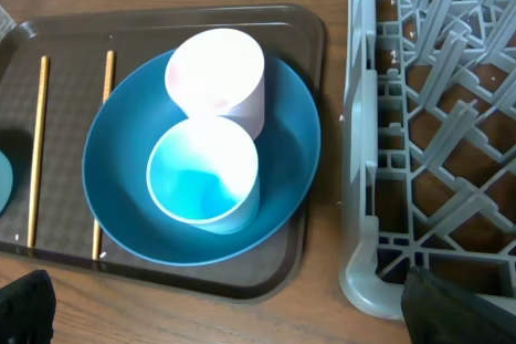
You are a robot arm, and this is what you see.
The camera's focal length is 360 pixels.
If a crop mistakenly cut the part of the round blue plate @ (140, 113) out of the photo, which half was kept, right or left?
Right
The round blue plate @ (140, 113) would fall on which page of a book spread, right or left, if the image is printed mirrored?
Right
